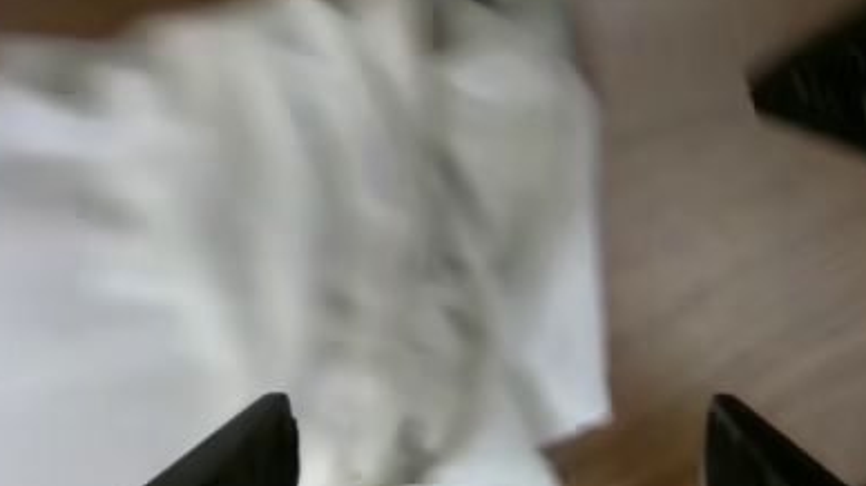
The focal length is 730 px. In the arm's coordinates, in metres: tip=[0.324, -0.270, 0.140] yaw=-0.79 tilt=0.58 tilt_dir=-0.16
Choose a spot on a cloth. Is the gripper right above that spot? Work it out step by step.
Cloth: pixel (244, 203)
Spot straight below the gripper: (277, 222)
Error right in the image ≈ -0.009 m
Error up in the image ≈ 0.006 m
Image right, in the arm's axes = (cos(yaw), sin(yaw)) = (cos(-0.79), sin(-0.79)) = (0.704, -0.710)
Image up, in the arm's axes = (-sin(yaw), cos(yaw)) = (0.710, 0.704)
Move = error right × image right + error up × image up = -0.009 × (0.704, -0.710) + 0.006 × (0.710, 0.704) = (-0.002, 0.011) m
Target = tip + move = (0.324, -0.270) + (-0.002, 0.011) = (0.322, -0.259) m
Distance to move = √((-0.002)² + 0.011²) = 0.011 m
Lined up (within 0.02 m)? 0.011 < 0.02, so yes
